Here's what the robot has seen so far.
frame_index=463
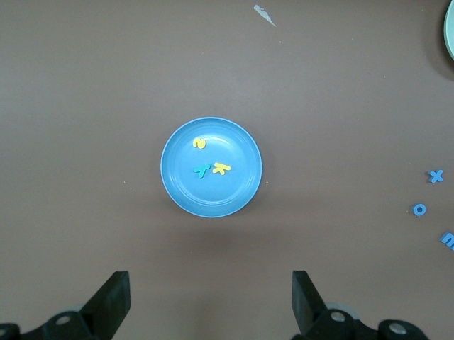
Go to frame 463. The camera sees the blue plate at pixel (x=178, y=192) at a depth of 55 cm.
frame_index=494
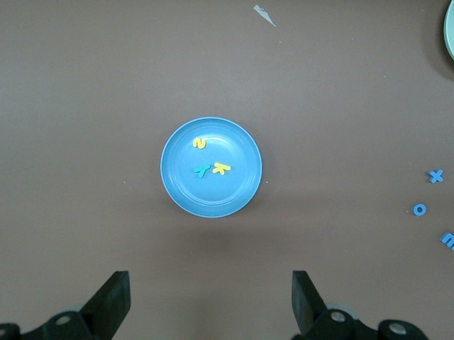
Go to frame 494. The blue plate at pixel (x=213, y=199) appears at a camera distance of 56 cm.
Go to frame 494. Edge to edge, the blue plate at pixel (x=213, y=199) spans 20 cm.
